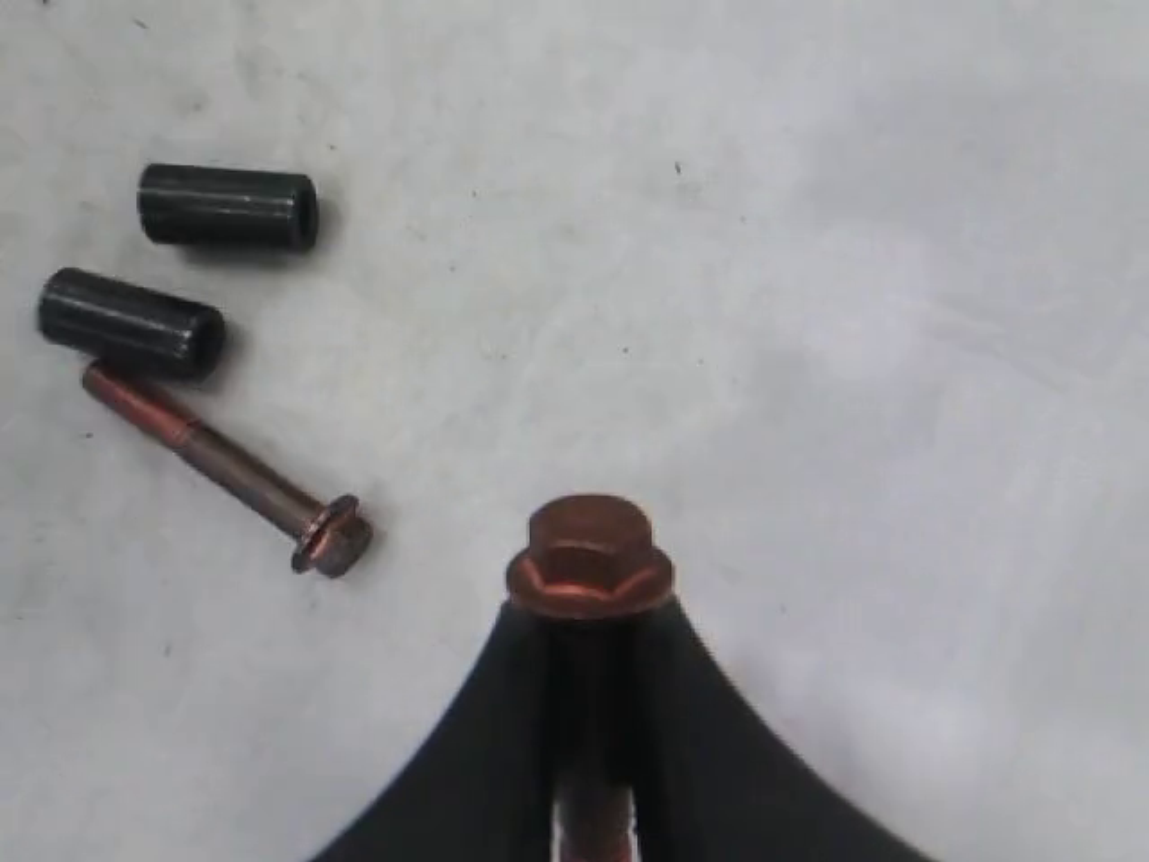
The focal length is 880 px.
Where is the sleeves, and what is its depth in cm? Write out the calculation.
Pixel: (227, 205)
Endpoints: (225, 245), (230, 170)
Apparent size = √((230 − 225)² + (245 − 170)²) = 75 px
True size ≈ 1.6 cm
Depth = focal length × true size / apparent size = 880 × 1.6 / 75 = 18.8 cm
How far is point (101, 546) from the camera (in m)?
0.206
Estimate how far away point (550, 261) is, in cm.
20.4
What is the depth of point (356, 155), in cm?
20.2
